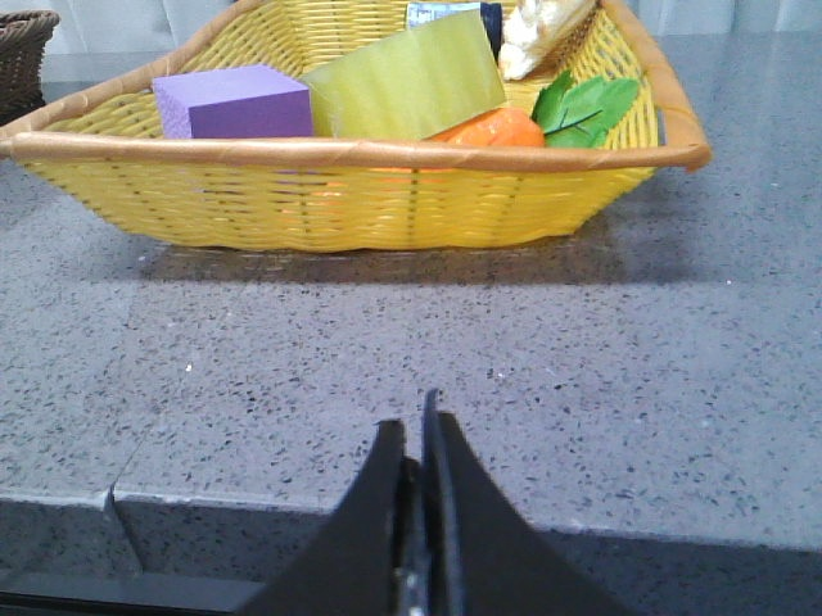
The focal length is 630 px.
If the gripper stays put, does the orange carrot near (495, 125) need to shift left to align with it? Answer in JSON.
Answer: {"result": true}
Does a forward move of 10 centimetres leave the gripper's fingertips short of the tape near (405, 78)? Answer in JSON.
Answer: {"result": true}
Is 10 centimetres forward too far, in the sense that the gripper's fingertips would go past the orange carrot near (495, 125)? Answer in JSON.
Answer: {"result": false}
